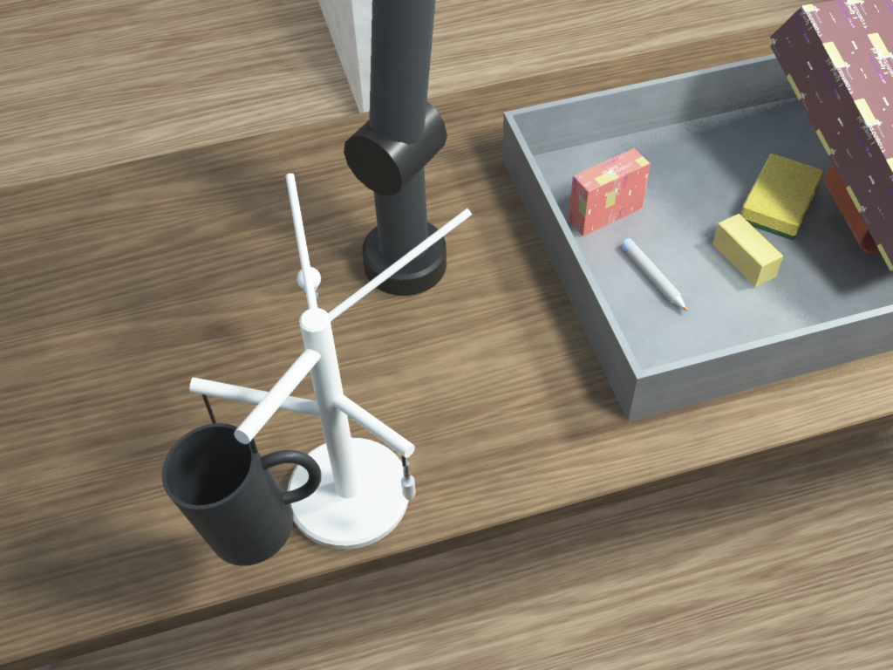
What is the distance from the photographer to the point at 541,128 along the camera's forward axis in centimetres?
124.6

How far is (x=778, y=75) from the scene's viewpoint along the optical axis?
4.244 feet

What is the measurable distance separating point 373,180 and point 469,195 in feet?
0.78

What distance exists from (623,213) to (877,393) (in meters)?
0.34

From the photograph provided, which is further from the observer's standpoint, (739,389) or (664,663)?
(664,663)

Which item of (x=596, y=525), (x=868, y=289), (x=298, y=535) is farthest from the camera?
(x=596, y=525)

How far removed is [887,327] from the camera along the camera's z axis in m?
1.05

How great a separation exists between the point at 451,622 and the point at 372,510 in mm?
754

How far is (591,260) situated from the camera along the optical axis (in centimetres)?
117.2

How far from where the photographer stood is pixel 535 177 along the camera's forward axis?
45.56 inches

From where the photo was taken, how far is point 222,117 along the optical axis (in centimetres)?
241.9

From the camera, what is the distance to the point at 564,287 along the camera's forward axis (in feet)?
3.77

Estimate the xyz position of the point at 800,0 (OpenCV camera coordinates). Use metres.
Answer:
(0.901, -0.850, 2.642)

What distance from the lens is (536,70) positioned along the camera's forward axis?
249.8cm

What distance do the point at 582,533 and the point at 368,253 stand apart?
80.8 cm

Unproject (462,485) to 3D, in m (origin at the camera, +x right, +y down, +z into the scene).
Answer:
(0.016, 0.145, 1.004)

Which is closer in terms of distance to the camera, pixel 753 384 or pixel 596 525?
pixel 753 384

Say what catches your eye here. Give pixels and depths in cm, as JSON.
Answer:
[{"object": "sponge", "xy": [781, 196], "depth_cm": 118.8}, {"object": "box", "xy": [608, 192], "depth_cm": 115.8}]
